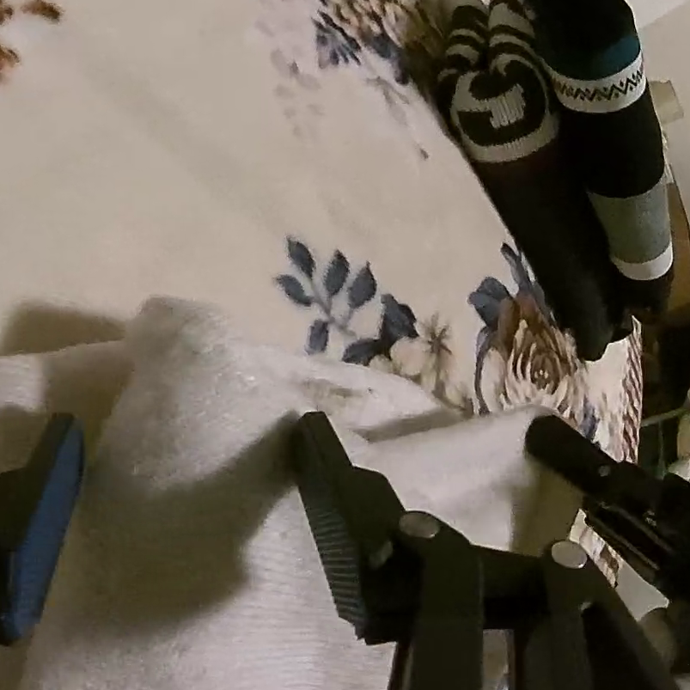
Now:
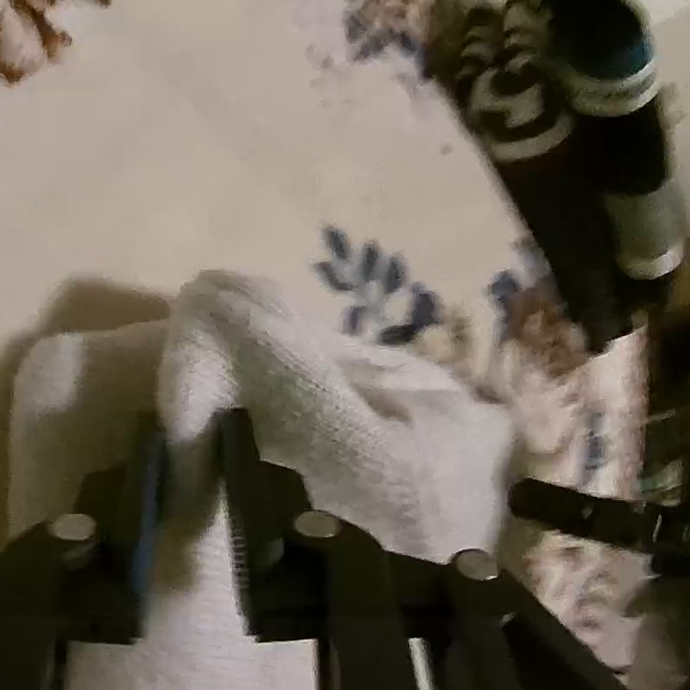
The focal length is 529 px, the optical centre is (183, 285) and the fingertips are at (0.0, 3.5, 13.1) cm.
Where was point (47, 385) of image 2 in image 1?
out of view
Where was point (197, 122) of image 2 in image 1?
[149, 137]
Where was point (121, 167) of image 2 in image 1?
[68, 186]
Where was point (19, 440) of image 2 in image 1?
out of view
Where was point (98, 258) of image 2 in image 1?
[41, 278]
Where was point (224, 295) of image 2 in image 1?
[165, 321]
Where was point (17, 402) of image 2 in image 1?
out of view
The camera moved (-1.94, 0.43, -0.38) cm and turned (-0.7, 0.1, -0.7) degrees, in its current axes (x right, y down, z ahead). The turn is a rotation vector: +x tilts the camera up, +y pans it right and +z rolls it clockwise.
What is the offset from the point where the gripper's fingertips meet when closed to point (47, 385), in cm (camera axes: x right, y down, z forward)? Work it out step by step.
In image 1: out of view, so can't triangulate
Depth ~ 14.7 cm
Right of the camera ~ -3.9 cm
Down from the camera ~ 2.9 cm
From the fingertips = (right, down, depth) - fingertips = (-3.9, 2.9, 14.7) - (0.0, 3.5, 13.1) = (-3.9, -0.6, 1.6) cm
Is that point where the fingertips would close? no
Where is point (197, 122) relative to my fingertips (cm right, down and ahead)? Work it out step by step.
In image 1: (149, 137)
Lens distortion: small
Corrected for the turn = (149, 137) rotated by (0.7, -0.1, 0.7) degrees = (150, 130)
Disparity in x = 150 - 197 = -47 px
Pixels from centre = 150 - 183 = -33 px
Depth = (focal length * move right - pixels from centre * move ahead) / disparity = (529 * (-1.94) - (-33) * (-0.38)) / (-47) = (-1026.26 - 12.54) / (-47) = -1038.8 / (-47) = 22.1 cm
Right of the camera ~ 0.6 cm
Down from the camera ~ -7.1 cm
From the fingertips = (right, down, depth) - fingertips = (0.6, -7.1, 22.1) - (0.0, 3.5, 13.1) = (0.6, -10.6, 9.0) cm
Is that point where the fingertips would close? no
